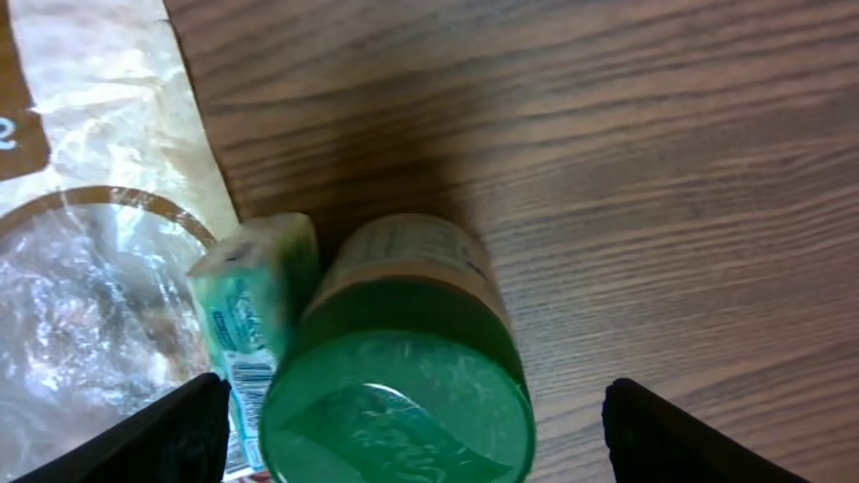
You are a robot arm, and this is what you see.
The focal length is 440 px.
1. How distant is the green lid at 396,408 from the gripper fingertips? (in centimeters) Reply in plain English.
The Euclidean distance from the gripper fingertips to the green lid at 396,408 is 0.6 cm.
